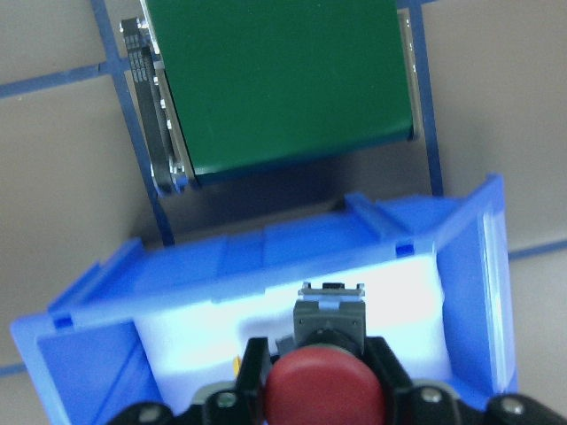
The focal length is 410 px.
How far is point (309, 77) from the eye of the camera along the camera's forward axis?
0.860ft

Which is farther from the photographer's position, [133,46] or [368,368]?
[133,46]

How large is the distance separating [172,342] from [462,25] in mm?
352

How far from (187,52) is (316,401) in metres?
0.213

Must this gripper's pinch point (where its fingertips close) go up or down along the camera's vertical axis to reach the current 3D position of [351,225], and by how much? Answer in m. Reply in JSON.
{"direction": "up", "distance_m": 0.048}

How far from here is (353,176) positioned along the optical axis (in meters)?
0.351

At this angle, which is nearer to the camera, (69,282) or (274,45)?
(274,45)

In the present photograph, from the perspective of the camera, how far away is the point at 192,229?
356 millimetres

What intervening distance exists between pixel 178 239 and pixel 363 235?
0.565ft

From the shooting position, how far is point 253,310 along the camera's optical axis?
0.347 metres

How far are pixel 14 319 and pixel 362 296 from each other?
34.2cm

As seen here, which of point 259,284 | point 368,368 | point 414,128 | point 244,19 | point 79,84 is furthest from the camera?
point 79,84

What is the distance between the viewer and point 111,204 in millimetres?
347

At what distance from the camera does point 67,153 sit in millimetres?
336

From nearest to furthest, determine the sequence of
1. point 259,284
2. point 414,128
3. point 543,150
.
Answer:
point 259,284 < point 414,128 < point 543,150

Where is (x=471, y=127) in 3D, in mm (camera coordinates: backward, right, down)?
(-347, 157, -72)

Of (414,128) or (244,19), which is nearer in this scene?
(244,19)

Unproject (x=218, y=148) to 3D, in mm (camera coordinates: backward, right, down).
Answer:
(-269, -44, -42)

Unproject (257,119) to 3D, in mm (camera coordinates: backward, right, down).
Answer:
(-267, -18, -60)

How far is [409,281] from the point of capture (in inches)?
13.70

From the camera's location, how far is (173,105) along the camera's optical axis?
261 millimetres

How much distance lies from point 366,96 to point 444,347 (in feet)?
0.774

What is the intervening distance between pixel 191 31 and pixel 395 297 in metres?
0.257

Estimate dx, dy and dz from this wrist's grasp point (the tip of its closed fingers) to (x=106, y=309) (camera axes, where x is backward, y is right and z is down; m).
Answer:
(-0.061, -0.107, -0.006)

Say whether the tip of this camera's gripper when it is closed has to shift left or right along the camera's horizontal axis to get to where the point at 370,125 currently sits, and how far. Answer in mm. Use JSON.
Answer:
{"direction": "right", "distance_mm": 44}

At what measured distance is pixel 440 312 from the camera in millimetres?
356

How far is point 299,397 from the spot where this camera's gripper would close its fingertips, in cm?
3.1
